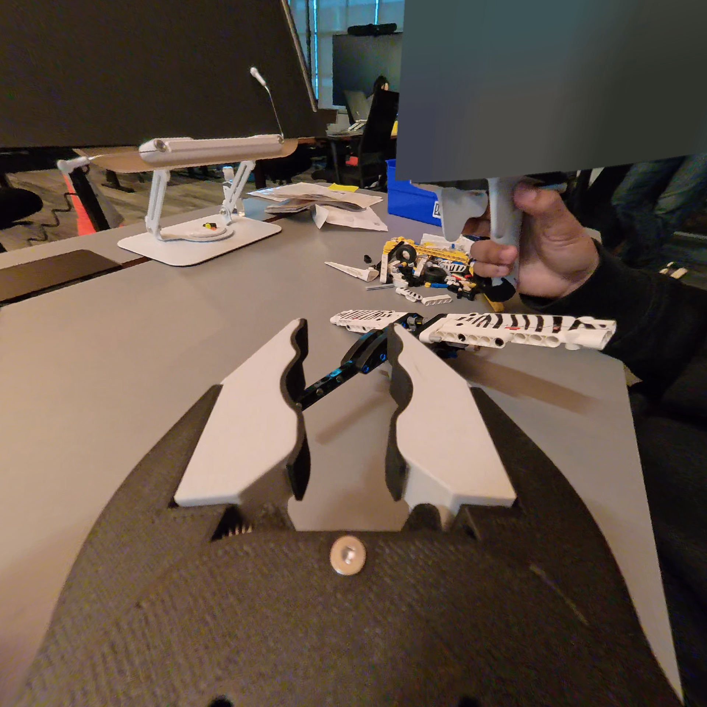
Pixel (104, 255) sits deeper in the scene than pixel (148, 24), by 11 centimeters.
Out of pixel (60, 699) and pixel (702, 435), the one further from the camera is pixel (702, 435).
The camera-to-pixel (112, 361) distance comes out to 26 centimeters.
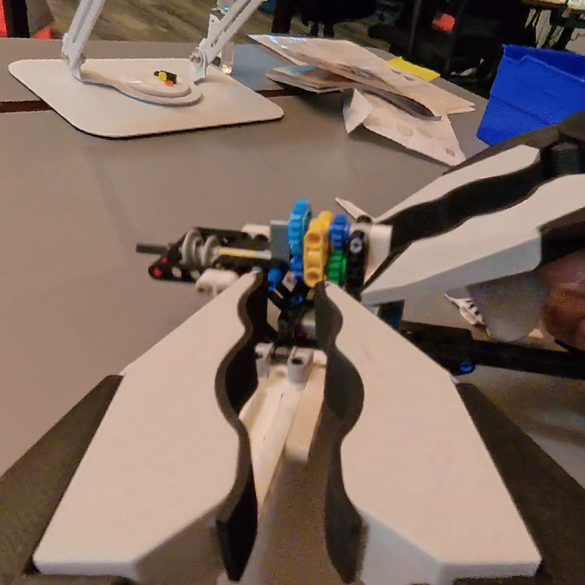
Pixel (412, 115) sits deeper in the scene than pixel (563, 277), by 43 centimeters.
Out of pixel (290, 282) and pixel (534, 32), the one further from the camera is pixel (534, 32).
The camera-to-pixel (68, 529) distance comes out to 7 centimeters.
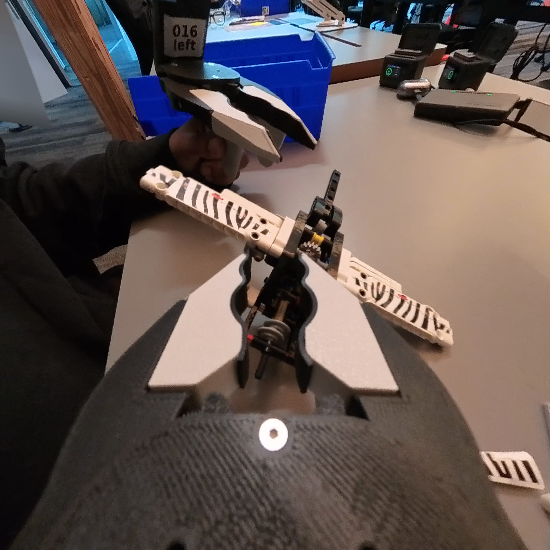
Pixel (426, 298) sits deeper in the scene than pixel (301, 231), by 5 centimeters.
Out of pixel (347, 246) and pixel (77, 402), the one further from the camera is pixel (347, 246).
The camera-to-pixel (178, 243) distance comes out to 26 centimeters.
